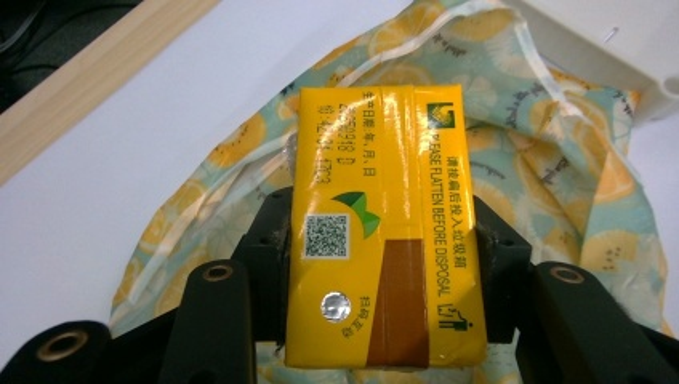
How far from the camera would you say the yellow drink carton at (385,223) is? 8.0 centimeters
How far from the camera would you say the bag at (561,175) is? 19.1 centimeters
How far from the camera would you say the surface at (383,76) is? 23.6 centimeters
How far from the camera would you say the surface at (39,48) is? 122.3 centimeters
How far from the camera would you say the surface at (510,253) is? 7.2 centimeters
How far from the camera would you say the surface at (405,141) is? 8.6 centimeters
